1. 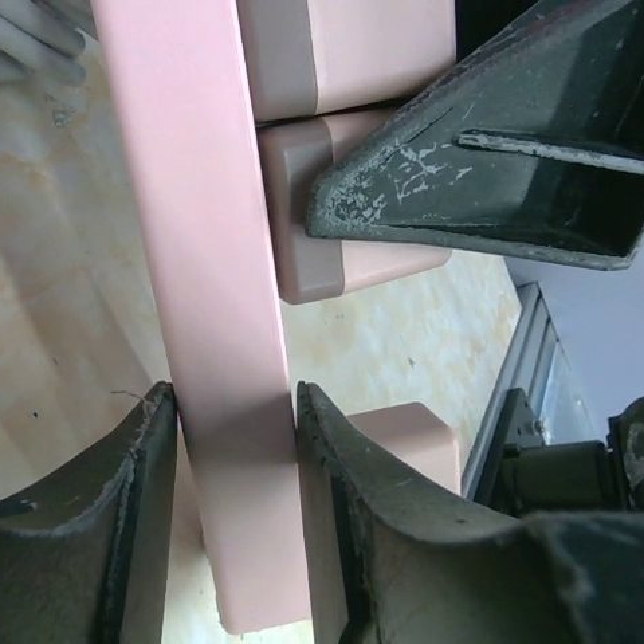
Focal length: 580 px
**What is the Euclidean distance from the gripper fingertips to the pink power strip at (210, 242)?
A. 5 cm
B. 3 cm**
A

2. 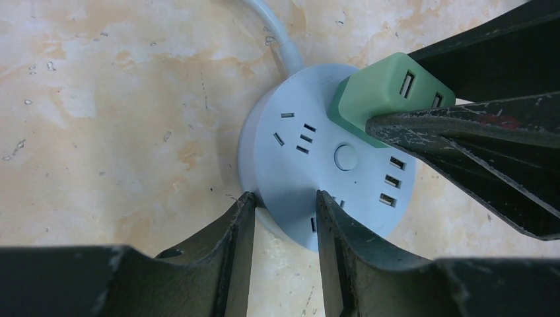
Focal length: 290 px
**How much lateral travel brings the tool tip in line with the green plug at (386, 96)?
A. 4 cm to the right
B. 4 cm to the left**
A

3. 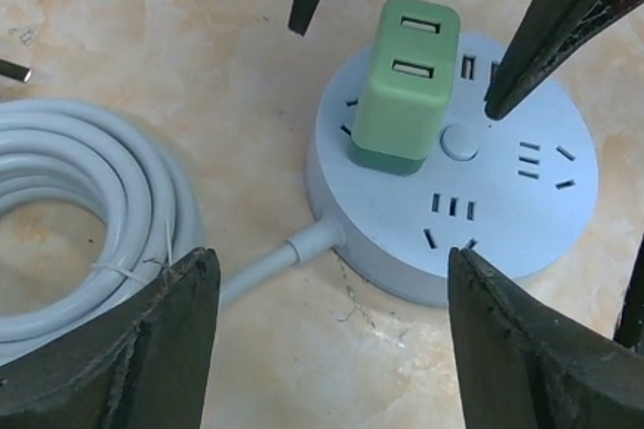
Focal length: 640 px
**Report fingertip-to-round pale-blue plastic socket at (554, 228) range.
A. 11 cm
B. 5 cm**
A

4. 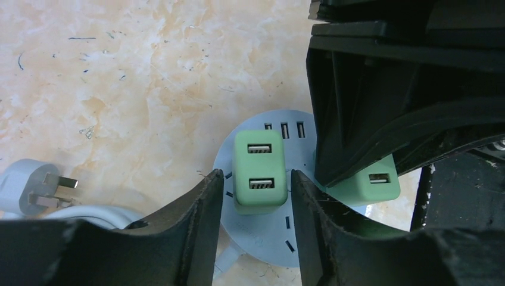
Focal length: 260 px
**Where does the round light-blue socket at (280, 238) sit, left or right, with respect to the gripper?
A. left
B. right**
B

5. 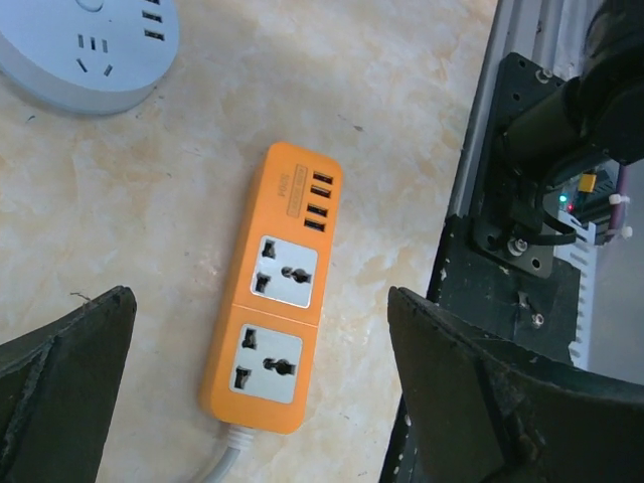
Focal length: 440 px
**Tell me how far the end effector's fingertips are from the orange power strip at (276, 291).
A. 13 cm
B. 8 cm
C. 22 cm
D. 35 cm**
B

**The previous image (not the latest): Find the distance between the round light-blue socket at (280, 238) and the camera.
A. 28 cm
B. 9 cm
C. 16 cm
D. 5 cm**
C

